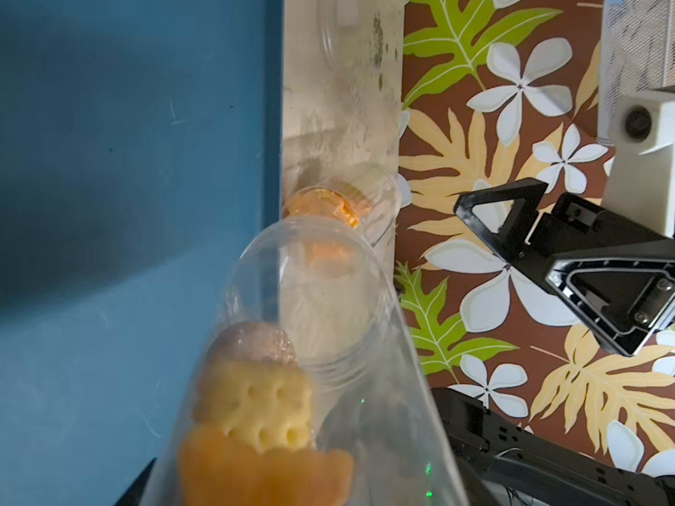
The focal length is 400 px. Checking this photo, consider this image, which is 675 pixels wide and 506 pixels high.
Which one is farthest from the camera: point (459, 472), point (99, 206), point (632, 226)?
point (632, 226)

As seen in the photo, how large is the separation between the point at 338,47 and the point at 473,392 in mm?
671

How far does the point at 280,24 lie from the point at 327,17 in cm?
11.8

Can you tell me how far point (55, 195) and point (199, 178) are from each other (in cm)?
7.3

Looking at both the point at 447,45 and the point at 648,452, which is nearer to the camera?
the point at 447,45

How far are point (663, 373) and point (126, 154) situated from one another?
32.85 inches

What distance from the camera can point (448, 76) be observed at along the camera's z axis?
0.68m

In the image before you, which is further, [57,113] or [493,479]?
[493,479]

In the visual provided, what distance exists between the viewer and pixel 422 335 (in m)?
0.82

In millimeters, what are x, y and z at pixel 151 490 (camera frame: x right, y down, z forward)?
(-38, 45, 78)

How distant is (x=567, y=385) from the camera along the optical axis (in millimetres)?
741

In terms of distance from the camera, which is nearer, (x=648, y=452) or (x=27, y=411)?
(x=27, y=411)

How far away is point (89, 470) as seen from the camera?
146 millimetres

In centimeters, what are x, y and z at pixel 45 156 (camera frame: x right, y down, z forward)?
(-9.2, -2.8, 12.0)

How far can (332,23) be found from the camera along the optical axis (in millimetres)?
345

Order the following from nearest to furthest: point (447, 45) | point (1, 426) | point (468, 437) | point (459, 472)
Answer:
point (459, 472), point (1, 426), point (468, 437), point (447, 45)

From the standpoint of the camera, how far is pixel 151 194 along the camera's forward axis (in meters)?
0.16

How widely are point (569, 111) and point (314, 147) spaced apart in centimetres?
49.5

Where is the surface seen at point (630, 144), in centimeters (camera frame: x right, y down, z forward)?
(18.5, -6.4, 27.1)

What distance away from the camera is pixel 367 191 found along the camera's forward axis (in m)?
0.34

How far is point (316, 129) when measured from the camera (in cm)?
33.4

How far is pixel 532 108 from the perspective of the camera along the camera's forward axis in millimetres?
655

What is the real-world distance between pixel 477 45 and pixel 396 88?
165mm
